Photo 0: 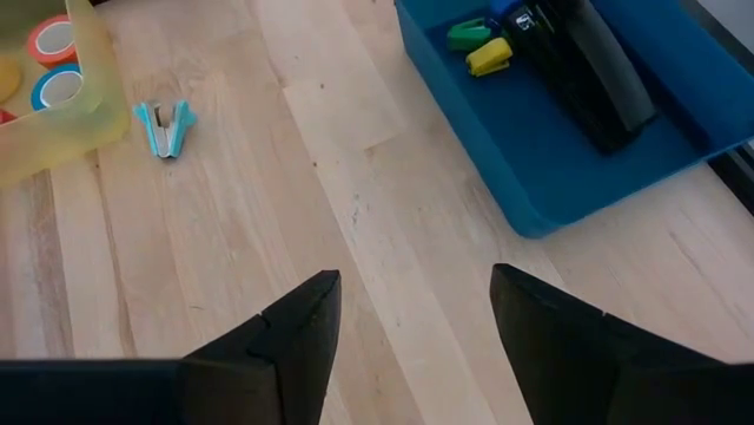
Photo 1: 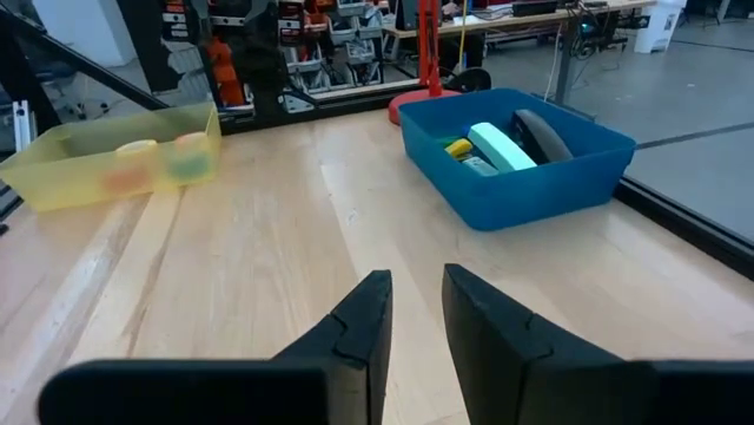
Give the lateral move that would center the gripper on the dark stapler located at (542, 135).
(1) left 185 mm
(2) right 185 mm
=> (2) right 185 mm
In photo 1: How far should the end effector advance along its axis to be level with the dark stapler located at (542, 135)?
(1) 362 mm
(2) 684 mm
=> (1) 362 mm
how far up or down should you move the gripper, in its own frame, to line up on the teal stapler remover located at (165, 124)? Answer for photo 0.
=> up 9 mm
